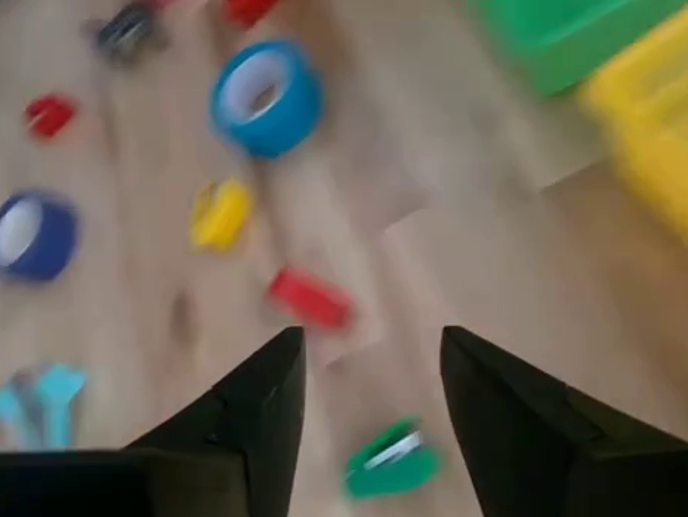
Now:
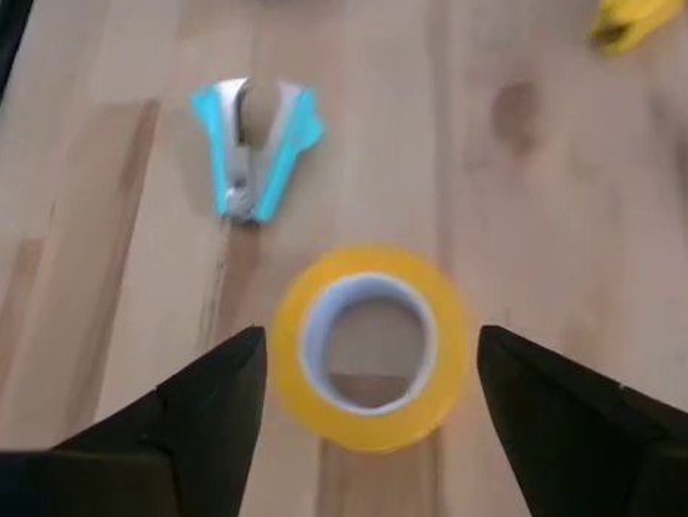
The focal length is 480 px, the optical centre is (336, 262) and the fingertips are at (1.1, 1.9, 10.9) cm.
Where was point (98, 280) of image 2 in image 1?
out of view
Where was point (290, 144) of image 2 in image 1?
[58, 404]
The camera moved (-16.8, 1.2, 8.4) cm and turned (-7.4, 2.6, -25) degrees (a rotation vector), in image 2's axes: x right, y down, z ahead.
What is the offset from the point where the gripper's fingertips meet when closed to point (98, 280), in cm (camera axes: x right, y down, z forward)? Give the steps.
Same point in image 1: out of view, so can't triangulate
Depth by eye: about 20.3 cm
Right of the camera = (x - centre x) * depth / focal length = (98 - 336) * 20.3 / 480 = -10.1 cm
Down from the camera = (y - centre y) * depth / focal length = (280 - 262) * 20.3 / 480 = 0.8 cm
From the fingertips = (right, down, depth) - fingertips = (-10.1, 0.8, 20.3) - (1.1, 1.9, 10.9) = (-11.2, -1.1, 9.4) cm
Would the fingertips close on that exact spot? no
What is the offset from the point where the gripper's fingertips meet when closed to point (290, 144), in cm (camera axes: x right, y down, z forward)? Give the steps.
Same point in image 1: (58, 404)
Lens distortion: small
With the camera's turn undone = (58, 404) rotated by (7.4, -2.6, 25) degrees = (11, 208)
Parallax in x = 11 - 290 = -279 px
Pixels from centre = 11 - 336 = -325 px
Depth = (focal length * move right - pixels from centre * move ahead) / parallax = (480 * (-16.8) - (-325) * 8.4) / (-279) = (-8064 - (-2730)) / (-279) = -5334 / (-279) = 19.1 cm
Right of the camera = (x - centre x) * depth / focal length = (290 - 336) * 19.1 / 480 = -1.8 cm
Down from the camera = (y - centre y) * depth / focal length = (144 - 262) * 19.1 / 480 = -4.7 cm
From the fingertips = (right, down, depth) - fingertips = (-1.8, -4.7, 19.1) - (1.1, 1.9, 10.9) = (-2.9, -6.6, 8.2) cm
Would the fingertips close on that exact spot? no
